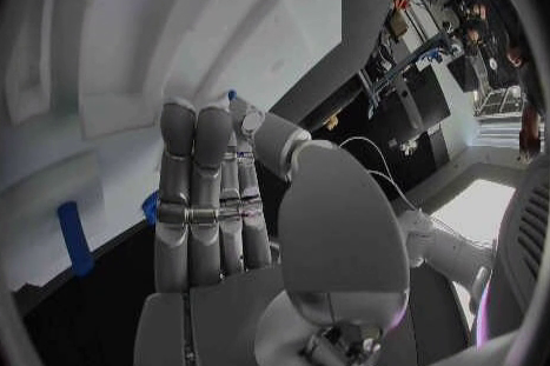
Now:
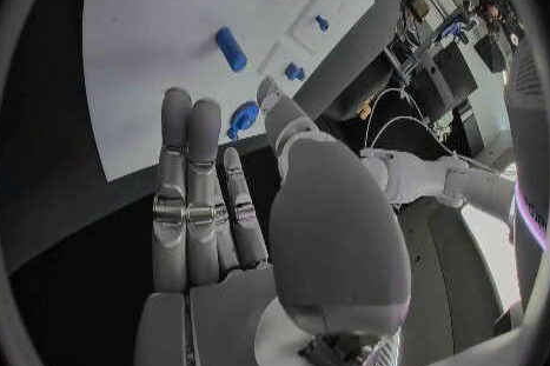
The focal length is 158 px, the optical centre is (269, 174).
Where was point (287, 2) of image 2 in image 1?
[154, 102]
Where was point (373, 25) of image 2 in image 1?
[341, 60]
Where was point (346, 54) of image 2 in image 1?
[302, 94]
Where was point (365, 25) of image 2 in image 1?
[328, 63]
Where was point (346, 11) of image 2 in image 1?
[293, 60]
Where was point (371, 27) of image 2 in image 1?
[337, 63]
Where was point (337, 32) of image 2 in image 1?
[281, 85]
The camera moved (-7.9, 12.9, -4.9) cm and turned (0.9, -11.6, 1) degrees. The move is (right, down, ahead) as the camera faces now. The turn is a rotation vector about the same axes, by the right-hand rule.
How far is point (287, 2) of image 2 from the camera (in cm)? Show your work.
Match in image 1: (154, 102)
Lens distortion: too large to triangulate
Depth ≈ 14.6 cm
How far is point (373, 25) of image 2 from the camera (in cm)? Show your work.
Match in image 1: (341, 60)
Lens distortion: too large to triangulate
Depth ≈ 29.6 cm
